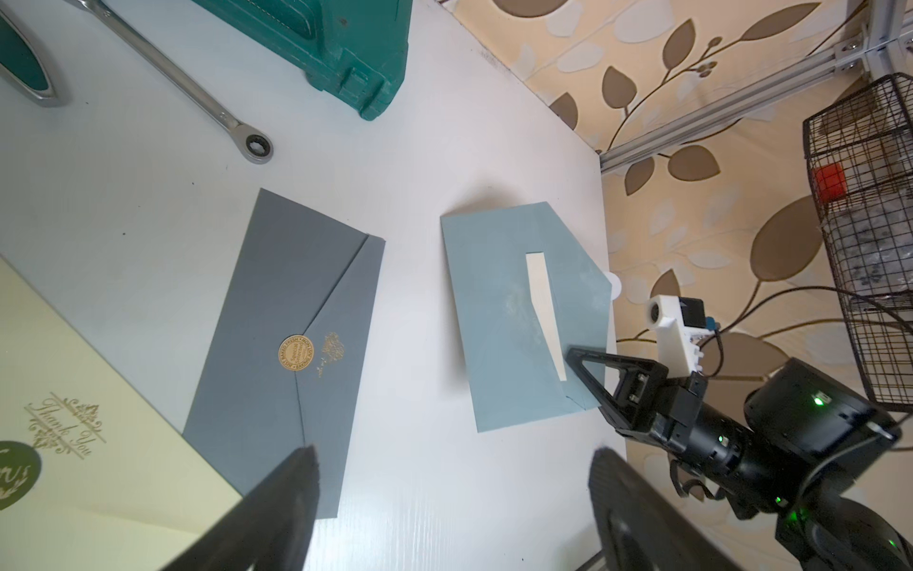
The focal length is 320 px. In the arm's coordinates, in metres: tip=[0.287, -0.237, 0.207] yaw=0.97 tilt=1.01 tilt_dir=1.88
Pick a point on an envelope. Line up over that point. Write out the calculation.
Envelope: pixel (302, 286)
Spot straight below the gripper: (267, 414)
Offset right in the picture: about 0.012 m
Offset up in the picture: about 0.090 m
Picture right, in the arm's axes = (cos(yaw), sin(yaw)) = (cos(0.97), sin(0.97)) = (0.565, 0.825)
Picture up, in the arm's axes = (-sin(yaw), cos(yaw)) = (-0.825, 0.565)
Move = offset right * picture right + offset up * picture up = 0.012 * (0.565, 0.825) + 0.090 * (-0.825, 0.565) = (-0.067, 0.061) m
Target = tip + move = (0.287, -0.237) + (-0.067, 0.061) = (0.220, -0.176) m
Distance to move = sqrt((-0.067)^2 + 0.061^2) = 0.091 m
Lined up before the move (within 0.02 m)? 0.091 >= 0.02, so no
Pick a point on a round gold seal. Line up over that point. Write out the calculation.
Round gold seal: pixel (296, 351)
Spot straight below the gripper: (267, 414)
Offset right in the picture: about 0.014 m
Offset up in the picture: about 0.042 m
Picture right, in the arm's axes = (cos(yaw), sin(yaw)) = (cos(0.97), sin(0.97)) = (0.565, 0.825)
Picture up, in the arm's axes = (-sin(yaw), cos(yaw)) = (-0.825, 0.565)
Move = offset right * picture right + offset up * picture up = 0.014 * (0.565, 0.825) + 0.042 * (-0.825, 0.565) = (-0.027, 0.035) m
Target = tip + move = (0.287, -0.237) + (-0.027, 0.035) = (0.260, -0.202) m
Distance to move = sqrt((-0.027)^2 + 0.035^2) = 0.044 m
Lined up before the move (within 0.02 m)? 0.044 >= 0.02, so no
